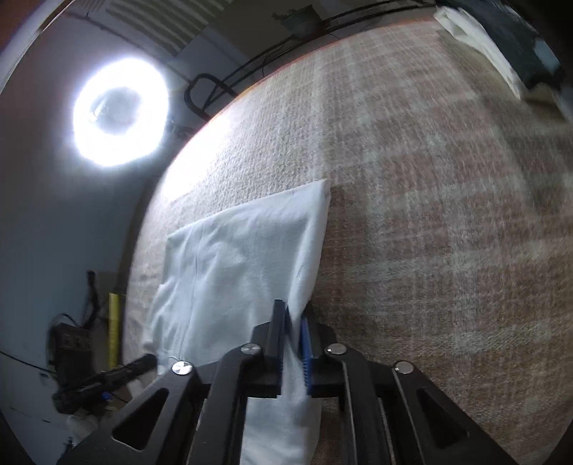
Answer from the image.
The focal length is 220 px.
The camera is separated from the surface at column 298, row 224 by 124 mm.
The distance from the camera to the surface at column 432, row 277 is 81 mm.
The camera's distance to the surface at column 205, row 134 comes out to 346 mm.
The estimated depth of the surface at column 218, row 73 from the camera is 983 mm.
